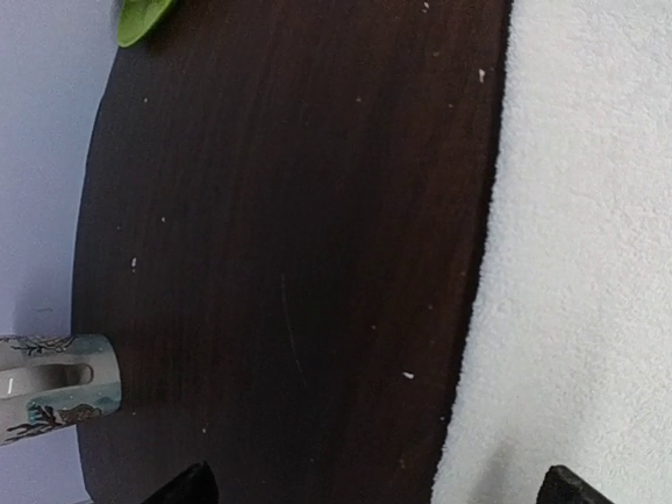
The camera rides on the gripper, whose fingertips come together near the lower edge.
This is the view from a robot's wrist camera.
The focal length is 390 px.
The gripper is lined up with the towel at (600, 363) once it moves 73 mm to the right and 19 mm up.
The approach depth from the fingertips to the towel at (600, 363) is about 31 mm.
